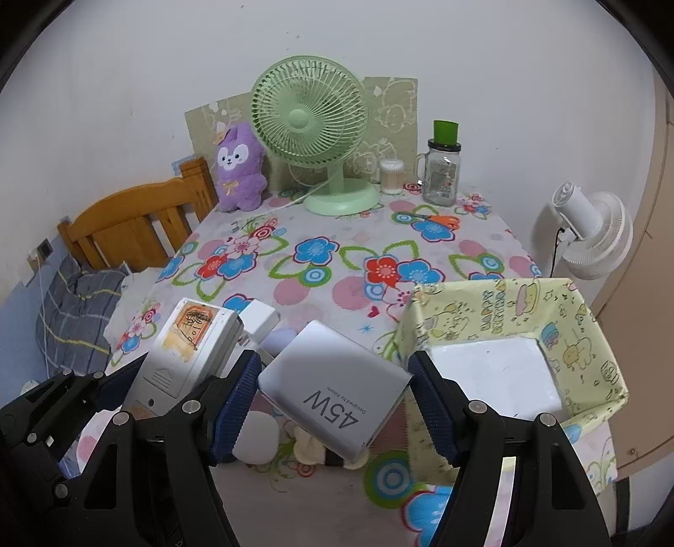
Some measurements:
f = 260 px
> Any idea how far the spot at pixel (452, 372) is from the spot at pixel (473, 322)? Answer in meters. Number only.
0.055
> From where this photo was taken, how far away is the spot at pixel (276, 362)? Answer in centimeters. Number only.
11.0
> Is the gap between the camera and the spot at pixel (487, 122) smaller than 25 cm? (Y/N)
N.
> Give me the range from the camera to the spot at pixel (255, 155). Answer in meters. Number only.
0.523
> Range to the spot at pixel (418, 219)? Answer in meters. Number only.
0.476
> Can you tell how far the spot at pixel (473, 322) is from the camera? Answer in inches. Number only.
9.1
